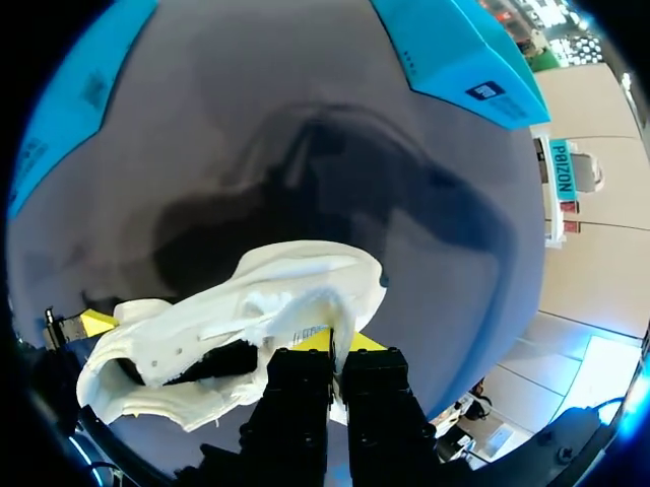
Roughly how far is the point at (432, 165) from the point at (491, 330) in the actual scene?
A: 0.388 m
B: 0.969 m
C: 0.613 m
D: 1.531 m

A

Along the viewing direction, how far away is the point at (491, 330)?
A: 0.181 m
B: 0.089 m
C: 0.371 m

C

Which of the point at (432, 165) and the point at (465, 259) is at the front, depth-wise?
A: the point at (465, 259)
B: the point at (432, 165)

B

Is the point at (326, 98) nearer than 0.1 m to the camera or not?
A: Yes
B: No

B

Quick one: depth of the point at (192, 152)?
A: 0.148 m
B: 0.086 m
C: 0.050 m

A

